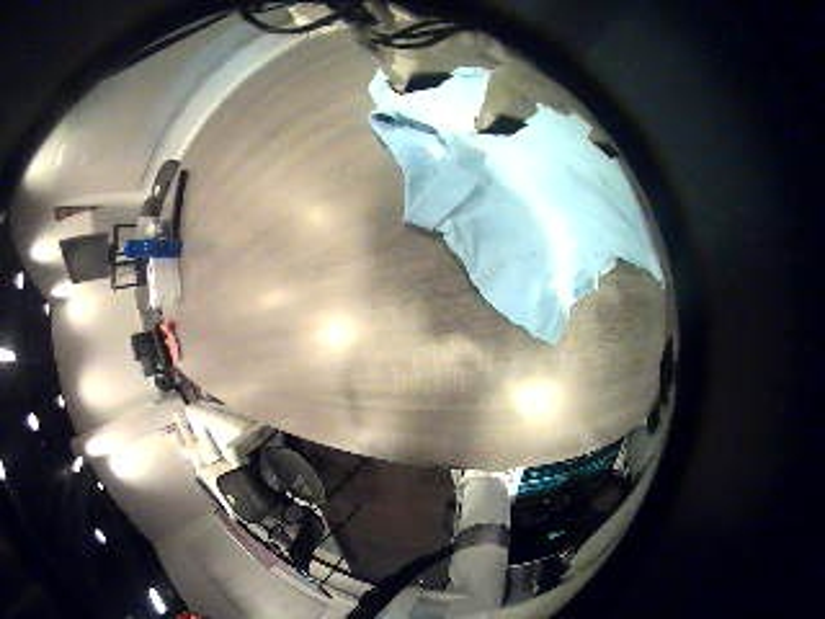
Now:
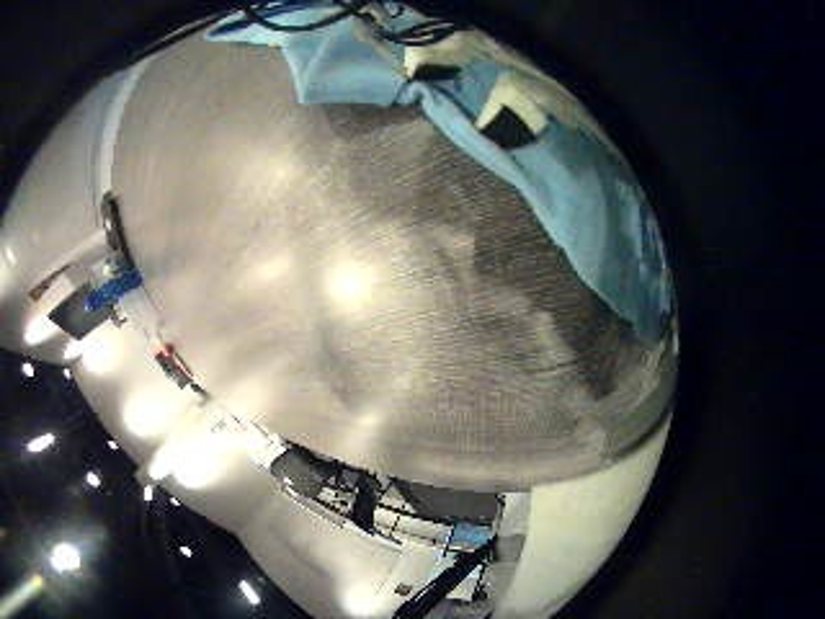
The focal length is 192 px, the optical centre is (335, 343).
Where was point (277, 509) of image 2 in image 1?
[203, 531]
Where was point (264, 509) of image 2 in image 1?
[189, 527]
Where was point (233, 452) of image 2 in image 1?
[174, 460]
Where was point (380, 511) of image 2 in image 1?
[313, 562]
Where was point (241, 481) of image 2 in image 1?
[173, 490]
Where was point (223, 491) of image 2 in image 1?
[152, 494]
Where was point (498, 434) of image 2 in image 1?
[455, 394]
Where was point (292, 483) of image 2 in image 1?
[234, 502]
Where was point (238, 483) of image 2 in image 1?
[169, 493]
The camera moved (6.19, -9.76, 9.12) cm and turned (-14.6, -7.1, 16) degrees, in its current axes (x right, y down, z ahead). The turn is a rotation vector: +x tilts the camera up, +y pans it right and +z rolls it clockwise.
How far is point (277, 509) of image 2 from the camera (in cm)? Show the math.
Match in image 1: (203, 531)
Lens distortion: too large to triangulate
Depth ≈ 346.0 cm
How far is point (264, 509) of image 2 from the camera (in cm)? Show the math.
Match in image 1: (189, 527)
Lens distortion: too large to triangulate
Depth ≈ 335.2 cm
